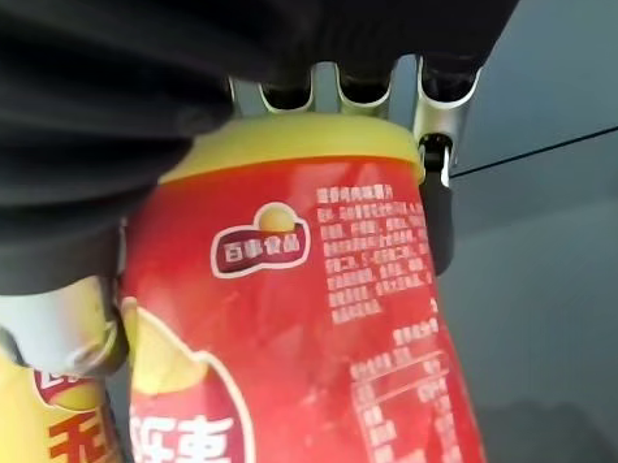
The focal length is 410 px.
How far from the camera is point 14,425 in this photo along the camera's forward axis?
0.155m

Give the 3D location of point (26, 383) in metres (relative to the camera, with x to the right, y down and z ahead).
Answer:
(-0.105, 0.056, 0.158)

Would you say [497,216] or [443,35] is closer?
[443,35]

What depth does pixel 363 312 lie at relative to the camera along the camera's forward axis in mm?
85

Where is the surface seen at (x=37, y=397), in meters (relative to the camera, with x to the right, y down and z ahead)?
(-0.102, 0.062, 0.160)

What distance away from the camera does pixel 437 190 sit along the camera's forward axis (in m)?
0.124

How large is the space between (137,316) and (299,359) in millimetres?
35

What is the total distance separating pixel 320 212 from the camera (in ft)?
0.276

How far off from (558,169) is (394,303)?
20.9 cm

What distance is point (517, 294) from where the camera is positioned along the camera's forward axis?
0.259 metres

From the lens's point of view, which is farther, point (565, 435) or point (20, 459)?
point (565, 435)

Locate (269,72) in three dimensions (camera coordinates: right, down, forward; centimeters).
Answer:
(-0.7, -2.7, 7.0)

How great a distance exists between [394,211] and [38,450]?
162 millimetres

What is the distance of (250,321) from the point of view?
8.0cm

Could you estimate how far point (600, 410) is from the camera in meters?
0.242

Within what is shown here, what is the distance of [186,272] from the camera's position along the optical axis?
0.269 ft

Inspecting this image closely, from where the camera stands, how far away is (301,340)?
0.262 ft

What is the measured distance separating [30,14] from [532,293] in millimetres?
278

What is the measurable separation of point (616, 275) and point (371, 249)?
0.725 ft

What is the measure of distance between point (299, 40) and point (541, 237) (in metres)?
0.232

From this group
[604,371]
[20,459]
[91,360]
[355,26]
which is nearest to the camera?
[355,26]

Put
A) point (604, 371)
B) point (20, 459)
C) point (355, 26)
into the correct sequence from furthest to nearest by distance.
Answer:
point (604, 371), point (20, 459), point (355, 26)

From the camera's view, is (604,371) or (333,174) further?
(604,371)
